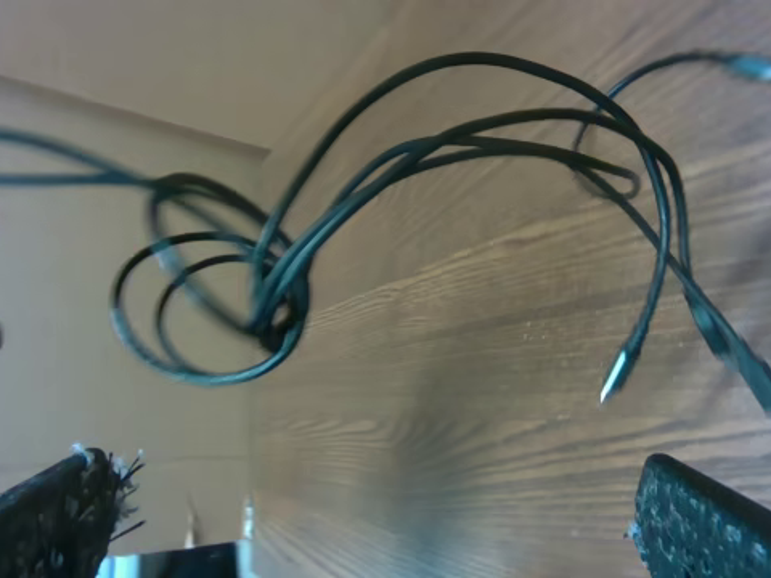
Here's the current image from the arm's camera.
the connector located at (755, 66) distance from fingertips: 13.9 in
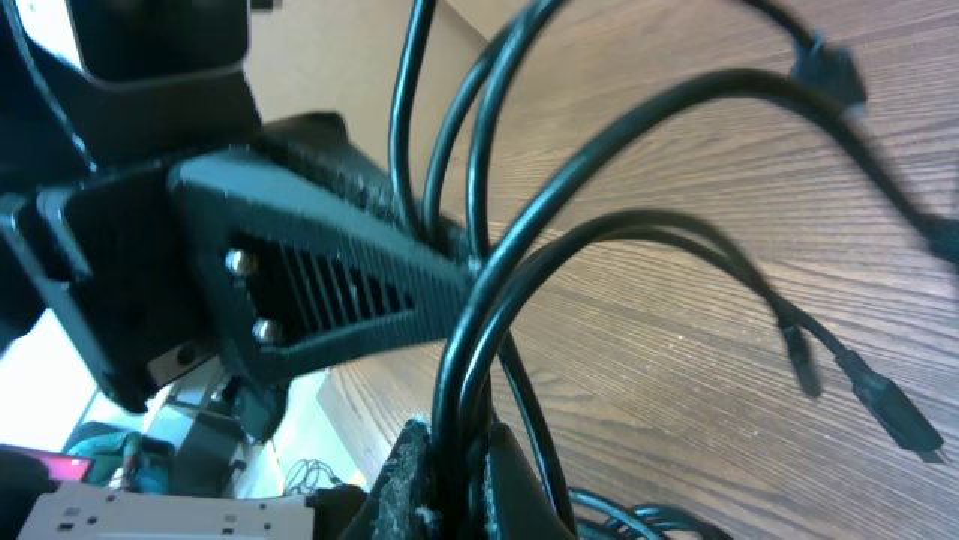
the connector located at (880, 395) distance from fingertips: 12.8 in
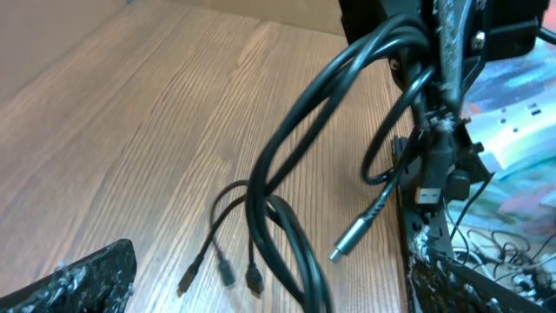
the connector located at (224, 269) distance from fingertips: 12.6 in
